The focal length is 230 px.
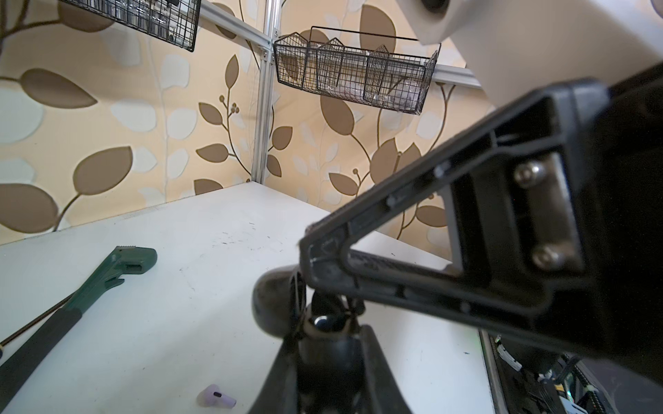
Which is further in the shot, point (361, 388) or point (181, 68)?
point (181, 68)

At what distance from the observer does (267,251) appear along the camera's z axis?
474 millimetres

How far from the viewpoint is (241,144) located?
0.764 metres

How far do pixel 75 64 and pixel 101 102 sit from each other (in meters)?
0.059

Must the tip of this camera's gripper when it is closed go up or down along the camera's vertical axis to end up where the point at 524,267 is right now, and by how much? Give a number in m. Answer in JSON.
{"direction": "up", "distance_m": 0.035}

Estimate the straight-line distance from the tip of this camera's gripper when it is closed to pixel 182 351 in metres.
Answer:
0.269

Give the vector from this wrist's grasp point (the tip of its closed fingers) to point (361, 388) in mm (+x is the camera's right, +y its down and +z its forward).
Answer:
(10, 2, -23)

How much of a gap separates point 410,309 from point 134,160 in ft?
2.075

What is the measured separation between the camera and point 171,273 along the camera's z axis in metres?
0.369

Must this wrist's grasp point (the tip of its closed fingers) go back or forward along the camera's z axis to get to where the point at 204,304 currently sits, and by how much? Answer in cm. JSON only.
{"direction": "forward", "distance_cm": 23.7}

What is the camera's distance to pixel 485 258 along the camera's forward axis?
0.082 meters

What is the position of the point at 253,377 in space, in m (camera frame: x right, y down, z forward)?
(-0.088, 0.181, 0.261)

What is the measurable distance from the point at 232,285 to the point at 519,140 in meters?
0.401

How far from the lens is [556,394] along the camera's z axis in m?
0.310

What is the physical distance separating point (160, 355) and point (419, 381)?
314 mm

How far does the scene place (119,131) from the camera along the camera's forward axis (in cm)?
46.0

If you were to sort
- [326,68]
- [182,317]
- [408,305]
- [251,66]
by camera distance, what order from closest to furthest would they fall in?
[408,305] → [182,317] → [326,68] → [251,66]

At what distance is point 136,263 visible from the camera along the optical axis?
344mm

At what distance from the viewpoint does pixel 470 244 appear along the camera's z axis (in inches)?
3.30

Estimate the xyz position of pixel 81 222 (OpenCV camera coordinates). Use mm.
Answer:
(-484, 28, 447)

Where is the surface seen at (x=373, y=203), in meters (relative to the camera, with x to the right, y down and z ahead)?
(0.013, -0.001, 0.069)

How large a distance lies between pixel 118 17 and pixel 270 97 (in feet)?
1.641

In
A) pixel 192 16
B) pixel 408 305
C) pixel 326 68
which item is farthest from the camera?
pixel 326 68

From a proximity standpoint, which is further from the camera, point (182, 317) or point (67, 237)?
point (67, 237)

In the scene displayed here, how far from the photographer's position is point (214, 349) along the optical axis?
27.8 centimetres

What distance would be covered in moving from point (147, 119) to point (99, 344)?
42.3 centimetres

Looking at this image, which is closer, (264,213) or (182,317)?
(182,317)
